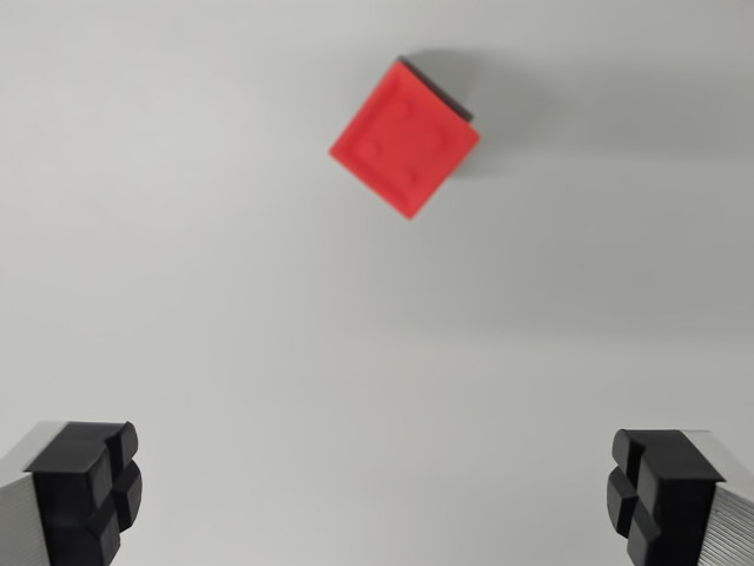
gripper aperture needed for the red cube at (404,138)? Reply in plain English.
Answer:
The red cube at (404,138) is approximately 5.4 centimeters in width.
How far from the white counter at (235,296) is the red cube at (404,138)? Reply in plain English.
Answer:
Between the red cube at (404,138) and the white counter at (235,296), the distance is 19.5 centimeters.
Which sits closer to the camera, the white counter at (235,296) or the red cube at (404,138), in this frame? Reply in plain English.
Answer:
Looking at the white counter at (235,296) and the red cube at (404,138), the camera sits closer to the red cube.
